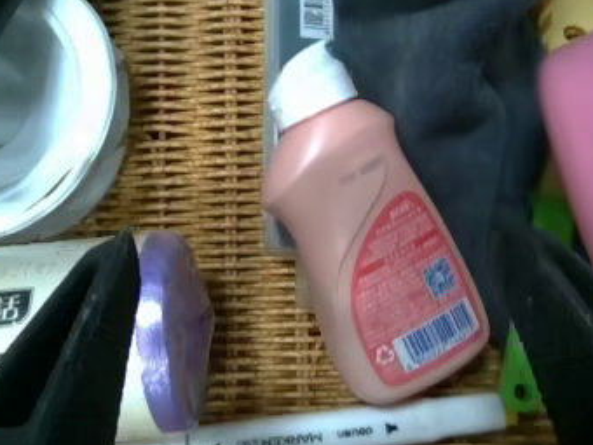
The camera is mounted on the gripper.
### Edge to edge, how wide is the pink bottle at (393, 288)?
4.4 cm

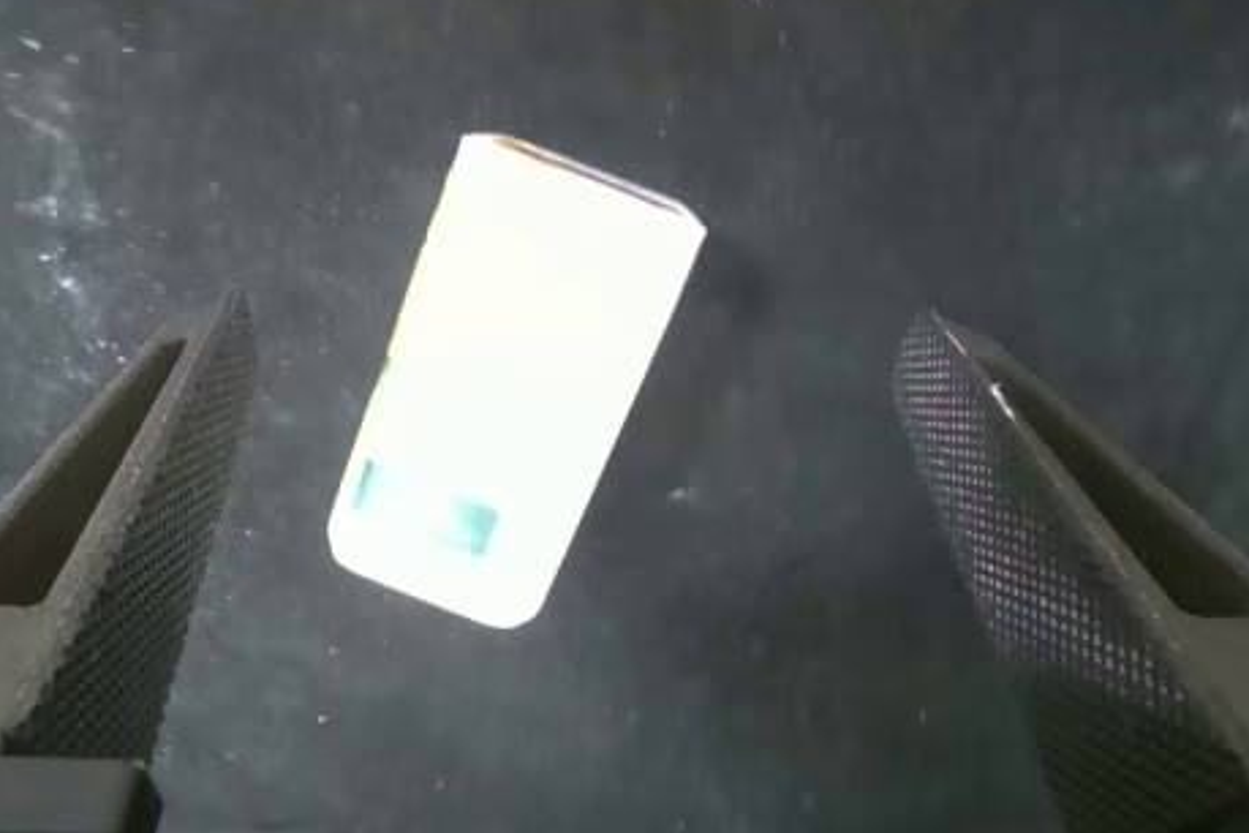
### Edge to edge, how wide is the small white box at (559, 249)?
4.1 cm

